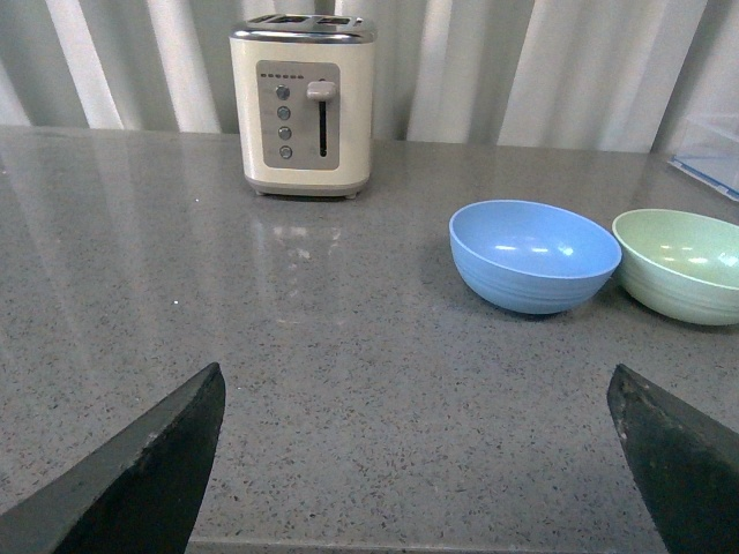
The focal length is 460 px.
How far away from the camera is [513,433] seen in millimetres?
272

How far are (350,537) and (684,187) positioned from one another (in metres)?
0.693

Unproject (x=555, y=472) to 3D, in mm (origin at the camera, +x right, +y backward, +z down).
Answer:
(102, -250, 103)

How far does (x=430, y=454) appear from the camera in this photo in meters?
0.258

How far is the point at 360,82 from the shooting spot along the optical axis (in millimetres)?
478

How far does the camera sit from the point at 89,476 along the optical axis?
0.067 m

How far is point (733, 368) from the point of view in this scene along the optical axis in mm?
328

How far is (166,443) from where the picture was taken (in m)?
0.076

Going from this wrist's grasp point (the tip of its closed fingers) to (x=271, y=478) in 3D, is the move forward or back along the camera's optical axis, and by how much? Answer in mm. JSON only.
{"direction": "forward", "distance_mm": 141}

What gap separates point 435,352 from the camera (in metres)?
0.331

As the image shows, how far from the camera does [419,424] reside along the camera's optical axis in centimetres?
27.6

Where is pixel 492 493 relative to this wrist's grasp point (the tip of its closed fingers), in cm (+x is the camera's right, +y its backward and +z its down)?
(5.5, -13.7, 8.8)

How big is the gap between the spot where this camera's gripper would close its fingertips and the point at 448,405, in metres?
0.199

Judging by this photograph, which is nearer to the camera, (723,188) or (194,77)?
(723,188)

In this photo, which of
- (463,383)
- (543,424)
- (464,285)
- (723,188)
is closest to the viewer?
(543,424)

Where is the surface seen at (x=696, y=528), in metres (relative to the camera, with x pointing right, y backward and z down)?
(0.056, -0.077, 0.041)

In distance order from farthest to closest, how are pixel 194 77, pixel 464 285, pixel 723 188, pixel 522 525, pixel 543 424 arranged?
pixel 194 77, pixel 723 188, pixel 464 285, pixel 543 424, pixel 522 525

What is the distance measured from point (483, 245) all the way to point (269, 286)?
0.645 feet

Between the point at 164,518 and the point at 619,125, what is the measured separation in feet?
2.875

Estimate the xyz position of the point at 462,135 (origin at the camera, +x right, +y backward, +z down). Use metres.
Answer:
(0.159, -0.783, -0.252)

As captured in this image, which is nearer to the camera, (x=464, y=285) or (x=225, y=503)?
(x=225, y=503)

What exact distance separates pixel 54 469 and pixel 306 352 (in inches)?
6.19

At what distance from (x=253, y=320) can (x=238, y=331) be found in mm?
17

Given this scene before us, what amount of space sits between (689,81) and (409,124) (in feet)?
1.491

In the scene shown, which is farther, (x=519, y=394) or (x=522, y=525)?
(x=519, y=394)

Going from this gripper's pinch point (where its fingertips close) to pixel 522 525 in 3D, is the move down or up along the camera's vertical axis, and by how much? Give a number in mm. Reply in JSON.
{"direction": "down", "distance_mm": 97}

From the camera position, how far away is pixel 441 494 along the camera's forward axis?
0.778 ft
